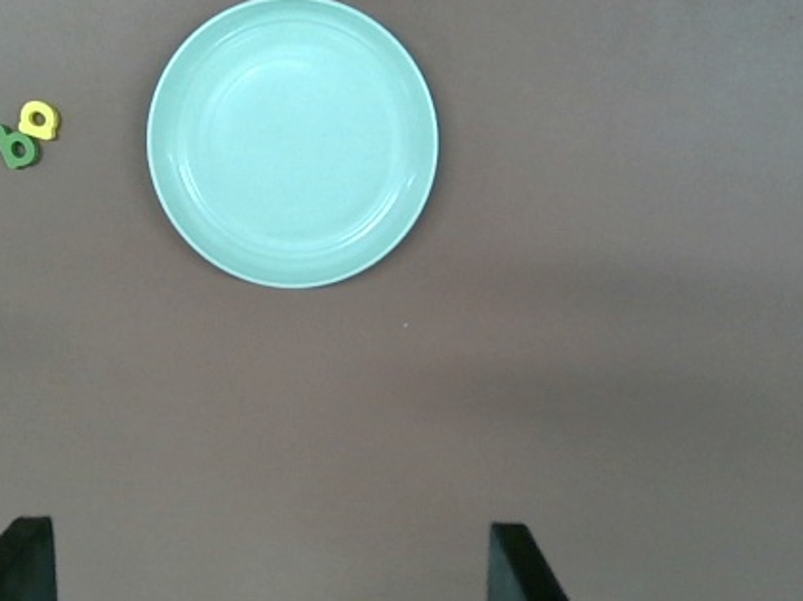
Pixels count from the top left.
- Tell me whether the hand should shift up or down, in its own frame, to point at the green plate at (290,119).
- up
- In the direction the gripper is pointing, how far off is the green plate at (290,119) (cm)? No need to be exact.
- 37 cm
